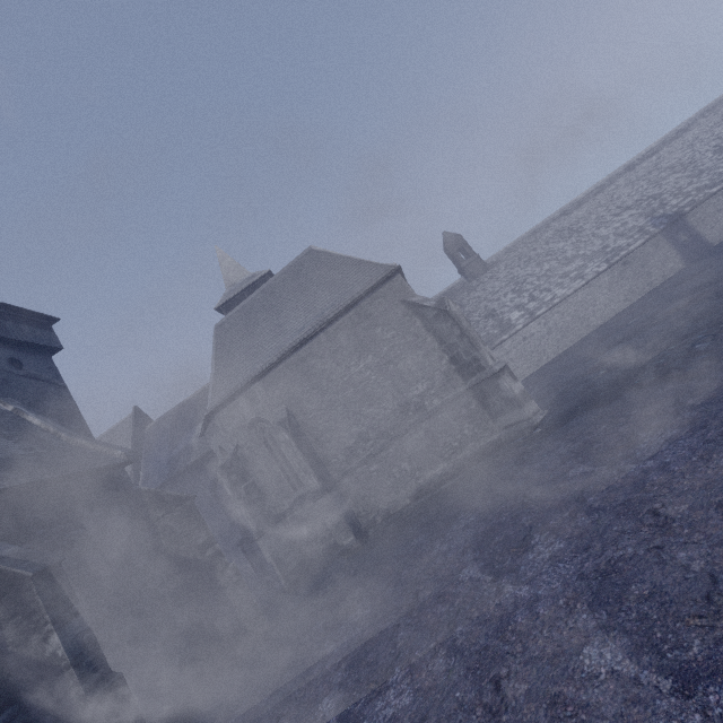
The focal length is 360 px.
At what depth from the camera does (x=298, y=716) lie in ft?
20.9

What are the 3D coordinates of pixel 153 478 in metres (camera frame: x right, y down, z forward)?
(-12.04, 6.75, 20.88)

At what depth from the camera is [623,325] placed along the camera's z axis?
19.1m

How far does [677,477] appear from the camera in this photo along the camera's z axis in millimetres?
5773

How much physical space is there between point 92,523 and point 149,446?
14.7 meters

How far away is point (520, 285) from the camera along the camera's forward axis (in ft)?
88.6

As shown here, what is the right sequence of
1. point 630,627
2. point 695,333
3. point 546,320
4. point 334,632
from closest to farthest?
1. point 630,627
2. point 334,632
3. point 695,333
4. point 546,320

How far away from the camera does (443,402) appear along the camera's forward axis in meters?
13.4

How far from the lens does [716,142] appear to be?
2734 cm

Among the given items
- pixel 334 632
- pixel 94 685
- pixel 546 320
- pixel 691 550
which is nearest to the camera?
pixel 691 550

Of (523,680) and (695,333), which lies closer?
(523,680)

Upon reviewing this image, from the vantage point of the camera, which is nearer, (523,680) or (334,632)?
(523,680)

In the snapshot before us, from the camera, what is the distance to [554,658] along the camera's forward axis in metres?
4.28

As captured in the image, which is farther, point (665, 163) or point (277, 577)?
point (665, 163)

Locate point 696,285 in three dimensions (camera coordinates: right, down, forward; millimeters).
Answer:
(15650, -3563, 16891)

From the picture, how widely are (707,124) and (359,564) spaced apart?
42391mm

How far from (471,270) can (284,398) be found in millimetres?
21950

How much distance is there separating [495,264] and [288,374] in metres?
22.9

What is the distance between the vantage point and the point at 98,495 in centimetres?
1055

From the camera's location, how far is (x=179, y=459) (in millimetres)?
20922

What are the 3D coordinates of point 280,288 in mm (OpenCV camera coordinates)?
(-3949, -3562, 17672)

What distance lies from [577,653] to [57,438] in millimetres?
14569

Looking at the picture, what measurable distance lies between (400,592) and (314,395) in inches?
316
